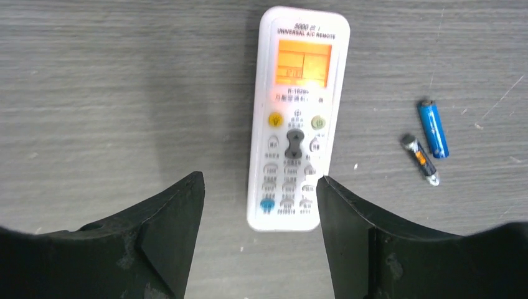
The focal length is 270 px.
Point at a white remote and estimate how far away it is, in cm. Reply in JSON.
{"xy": [303, 34], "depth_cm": 14.2}
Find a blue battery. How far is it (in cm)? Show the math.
Location: (428, 109)
Opposite edges: (425, 99), (441, 158)
Size in pixels = sqrt((441 - 425)^2 + (158 - 99)^2) = 61 px
Physical size ≈ 4.4 cm
Distance = focal length * physical size / size in pixels = 270 * 4.4 / 61 = 19.5 cm
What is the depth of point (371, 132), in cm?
18.7
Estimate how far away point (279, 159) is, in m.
0.160
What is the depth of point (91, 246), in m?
0.053
